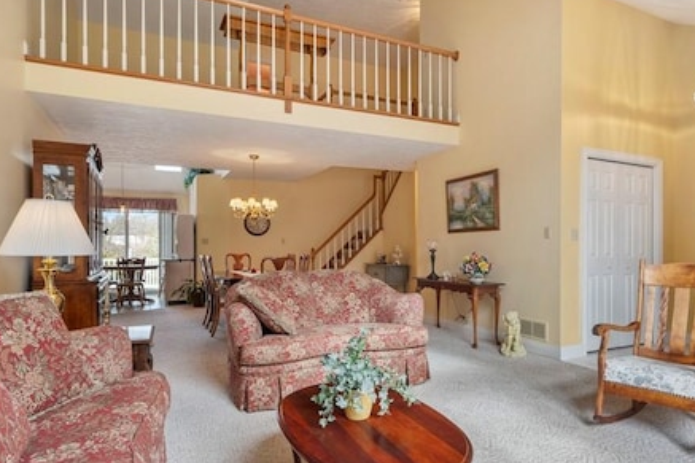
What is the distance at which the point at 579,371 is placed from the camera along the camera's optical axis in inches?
149

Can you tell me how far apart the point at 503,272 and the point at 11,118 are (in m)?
4.54

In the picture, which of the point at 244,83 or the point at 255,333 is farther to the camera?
the point at 244,83

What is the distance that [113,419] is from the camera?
5.93 feet

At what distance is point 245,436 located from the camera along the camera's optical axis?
271cm

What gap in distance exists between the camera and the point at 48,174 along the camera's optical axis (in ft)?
12.5

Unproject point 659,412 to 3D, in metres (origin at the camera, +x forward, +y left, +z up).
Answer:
(2.81, -2.05, -1.19)

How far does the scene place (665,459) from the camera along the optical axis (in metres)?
2.22

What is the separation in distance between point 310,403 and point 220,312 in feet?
14.2

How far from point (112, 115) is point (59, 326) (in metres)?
2.95

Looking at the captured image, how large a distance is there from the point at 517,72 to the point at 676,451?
385 cm

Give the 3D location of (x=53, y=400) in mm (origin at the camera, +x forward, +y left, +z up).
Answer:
(2026, 1228, -714)

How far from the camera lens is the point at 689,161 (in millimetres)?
4902

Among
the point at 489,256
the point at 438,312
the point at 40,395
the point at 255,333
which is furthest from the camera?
the point at 438,312

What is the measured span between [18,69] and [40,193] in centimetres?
95

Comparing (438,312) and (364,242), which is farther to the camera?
(364,242)

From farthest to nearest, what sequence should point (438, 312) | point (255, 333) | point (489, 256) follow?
point (438, 312) → point (489, 256) → point (255, 333)

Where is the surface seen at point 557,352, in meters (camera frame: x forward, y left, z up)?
(4.20, -2.02, -1.16)

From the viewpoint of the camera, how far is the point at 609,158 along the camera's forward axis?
15.0 ft

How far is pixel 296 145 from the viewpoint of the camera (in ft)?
19.2

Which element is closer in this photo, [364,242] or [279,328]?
[279,328]

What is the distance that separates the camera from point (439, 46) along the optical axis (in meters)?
6.19

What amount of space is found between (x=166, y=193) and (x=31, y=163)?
8780mm
